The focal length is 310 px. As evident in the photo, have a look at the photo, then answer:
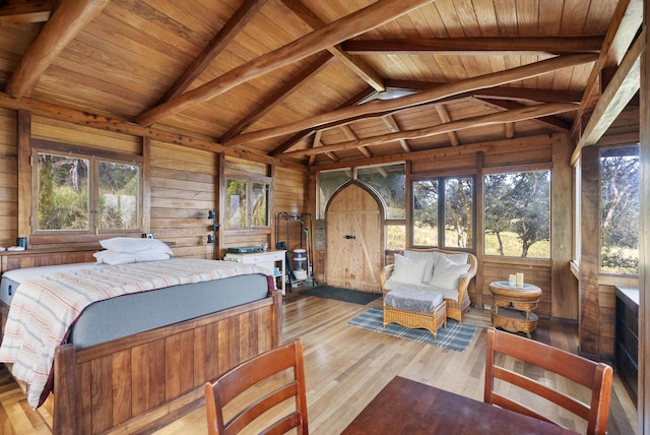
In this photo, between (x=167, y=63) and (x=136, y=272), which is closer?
(x=136, y=272)

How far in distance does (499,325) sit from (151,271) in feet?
13.1

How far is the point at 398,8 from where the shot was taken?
85.7 inches

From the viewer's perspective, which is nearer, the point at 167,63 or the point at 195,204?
the point at 167,63

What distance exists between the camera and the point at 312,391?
2602 mm

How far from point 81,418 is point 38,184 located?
2810mm

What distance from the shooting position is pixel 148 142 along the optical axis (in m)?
4.32

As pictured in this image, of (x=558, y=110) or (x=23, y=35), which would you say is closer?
(x=23, y=35)

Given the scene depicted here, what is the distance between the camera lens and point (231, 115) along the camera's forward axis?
4.88 metres

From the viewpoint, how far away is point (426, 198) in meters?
5.68

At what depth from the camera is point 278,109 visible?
16.5 ft

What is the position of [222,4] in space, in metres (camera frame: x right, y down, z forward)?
(-1.00, -2.09, 3.03)

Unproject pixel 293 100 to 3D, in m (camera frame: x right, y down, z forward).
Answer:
(-0.50, -1.85, 4.87)

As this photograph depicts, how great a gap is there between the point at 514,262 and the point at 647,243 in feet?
12.7

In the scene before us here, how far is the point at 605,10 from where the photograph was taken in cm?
221

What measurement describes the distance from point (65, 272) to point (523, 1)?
14.1 ft

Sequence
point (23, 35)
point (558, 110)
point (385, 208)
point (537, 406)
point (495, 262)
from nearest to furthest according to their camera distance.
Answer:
point (537, 406) < point (23, 35) < point (558, 110) < point (495, 262) < point (385, 208)

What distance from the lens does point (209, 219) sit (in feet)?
17.0

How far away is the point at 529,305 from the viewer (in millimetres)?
3730

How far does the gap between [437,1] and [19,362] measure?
13.3 ft

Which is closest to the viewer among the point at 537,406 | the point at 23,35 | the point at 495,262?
the point at 537,406

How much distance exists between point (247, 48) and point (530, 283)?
16.9ft

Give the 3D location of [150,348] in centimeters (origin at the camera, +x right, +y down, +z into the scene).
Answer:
(-120, 90, 213)
